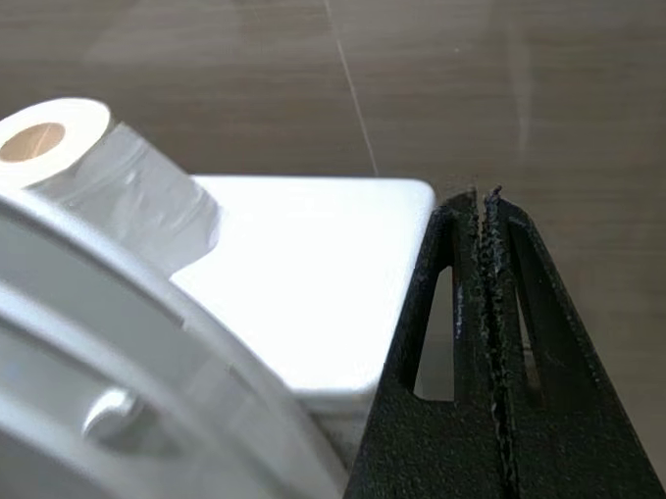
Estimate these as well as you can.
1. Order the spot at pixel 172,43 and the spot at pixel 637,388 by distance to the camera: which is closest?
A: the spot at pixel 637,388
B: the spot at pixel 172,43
B: the spot at pixel 172,43
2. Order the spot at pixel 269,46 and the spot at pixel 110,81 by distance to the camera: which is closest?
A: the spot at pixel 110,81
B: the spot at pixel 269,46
B: the spot at pixel 269,46
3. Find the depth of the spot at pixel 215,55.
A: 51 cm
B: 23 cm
A: 51 cm
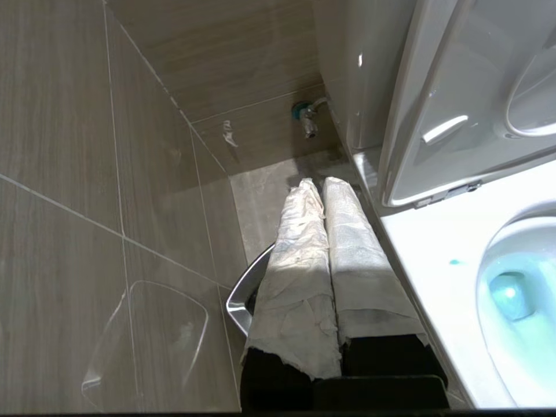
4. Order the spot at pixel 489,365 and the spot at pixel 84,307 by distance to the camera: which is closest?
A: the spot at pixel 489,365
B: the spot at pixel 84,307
B: the spot at pixel 84,307
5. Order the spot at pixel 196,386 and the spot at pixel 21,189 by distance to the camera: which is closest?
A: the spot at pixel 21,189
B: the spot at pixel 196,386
A: the spot at pixel 21,189
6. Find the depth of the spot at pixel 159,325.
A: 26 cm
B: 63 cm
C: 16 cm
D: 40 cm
D: 40 cm
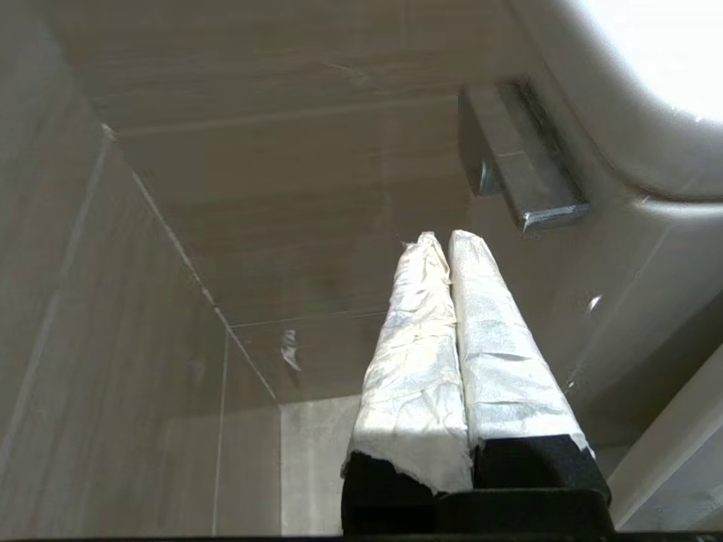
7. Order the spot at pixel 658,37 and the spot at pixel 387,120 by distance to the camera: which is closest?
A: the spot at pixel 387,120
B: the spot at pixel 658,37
B: the spot at pixel 658,37
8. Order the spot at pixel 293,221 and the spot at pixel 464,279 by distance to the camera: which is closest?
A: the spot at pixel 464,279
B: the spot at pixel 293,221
A: the spot at pixel 464,279
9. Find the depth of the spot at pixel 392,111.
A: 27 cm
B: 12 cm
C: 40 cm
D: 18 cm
C: 40 cm
